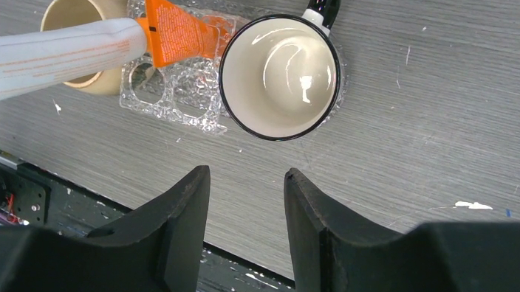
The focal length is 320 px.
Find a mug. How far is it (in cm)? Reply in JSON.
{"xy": [281, 71], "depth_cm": 32.0}
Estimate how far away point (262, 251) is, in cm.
37.2
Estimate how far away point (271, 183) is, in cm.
35.2
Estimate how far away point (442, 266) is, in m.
0.03
